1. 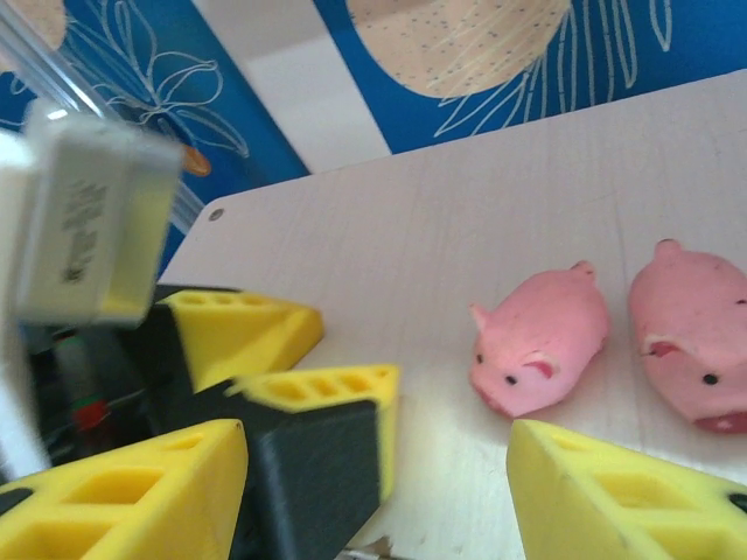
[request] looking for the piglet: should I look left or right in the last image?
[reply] right
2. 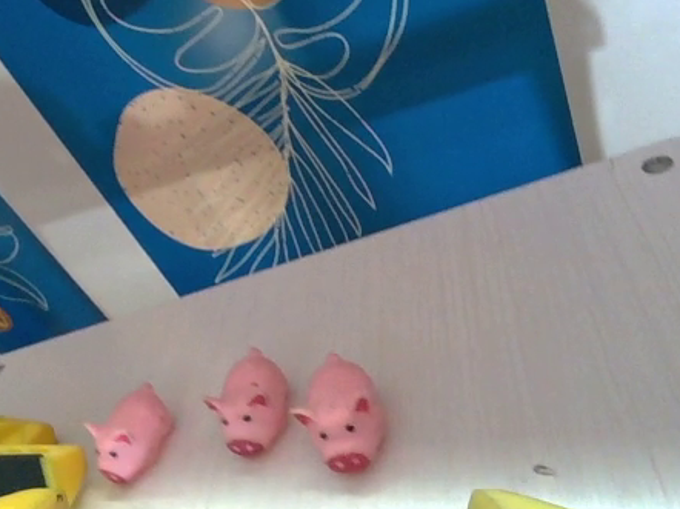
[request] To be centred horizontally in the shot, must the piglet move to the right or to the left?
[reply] right
